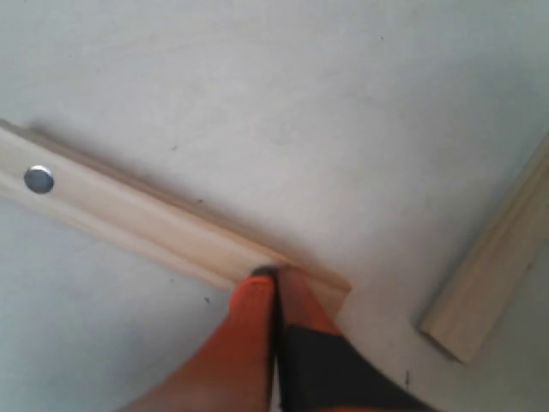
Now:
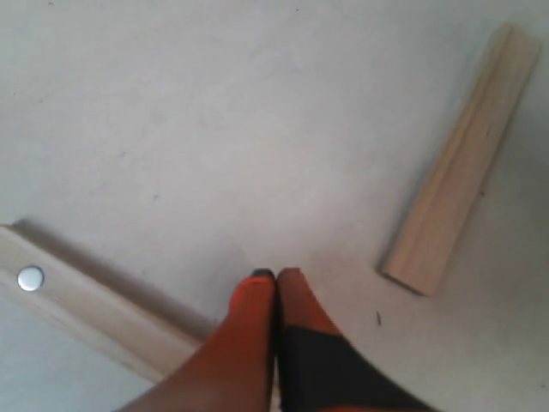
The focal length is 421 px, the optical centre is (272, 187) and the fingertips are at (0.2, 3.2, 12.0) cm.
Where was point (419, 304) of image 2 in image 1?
[452, 370]
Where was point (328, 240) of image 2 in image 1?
[368, 283]
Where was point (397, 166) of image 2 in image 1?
[452, 218]
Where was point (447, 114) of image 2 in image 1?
[509, 177]
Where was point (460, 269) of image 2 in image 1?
[498, 340]
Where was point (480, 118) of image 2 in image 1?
[543, 190]
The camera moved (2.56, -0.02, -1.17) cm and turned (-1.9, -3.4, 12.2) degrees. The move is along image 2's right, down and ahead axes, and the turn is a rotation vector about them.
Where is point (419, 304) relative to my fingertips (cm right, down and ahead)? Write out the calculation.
Same point in image 1: (452, 370)
Lens distortion: small
With the camera's turn undone = (452, 370) rotated by (1.9, 3.4, -12.2) degrees = (514, 314)
Disparity in x = 514 − 419 = 95 px
Pixels from centre = 514 − 272 = 242 px
Depth = (focal length × move right − pixels from centre × move ahead) / disparity = (421 × 2.56 − 242 × (-1.17)) / 95 = (1077.76 − (-283.14)) / 95 = 1360.9 / 95 = 14.3 cm
Right of the camera = (x − centre x) × depth / focal length = (419 − 272) × 14.3 / 421 = 5.0 cm
Down from the camera = (y − centre y) × depth / focal length = (304 − 187) × 14.3 / 421 = 4.0 cm
Offset = (right, down, depth) − fingertips = (5.0, 4.0, 14.3) − (0.2, 3.2, 12.0) = (4.8, 0.8, 2.3) cm
Between the fingers? no
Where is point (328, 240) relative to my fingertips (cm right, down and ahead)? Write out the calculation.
Same point in image 1: (368, 283)
Lens distortion: small
With the camera's turn undone = (368, 283) rotated by (1.9, 3.4, -12.2) degrees = (411, 245)
Disparity in x = 411 − 328 = 83 px
Pixels from centre = 411 − 272 = 139 px
Depth = (focal length × move right − pixels from centre × move ahead) / disparity = (421 × 2.56 − 139 × (-1.17)) / 83 = (1077.76 − (-162.63)) / 83 = 1240.39 / 83 = 14.9 cm
Right of the camera = (x − centre x) × depth / focal length = (328 − 272) × 14.9 / 421 = 2.0 cm
Down from the camera = (y − centre y) × depth / focal length = (240 − 187) × 14.9 / 421 = 1.9 cm
Offset = (right, down, depth) − fingertips = (2.0, 1.9, 14.9) − (0.2, 3.2, 12.0) = (1.8, -1.3, 2.9) cm
Between the fingers? no
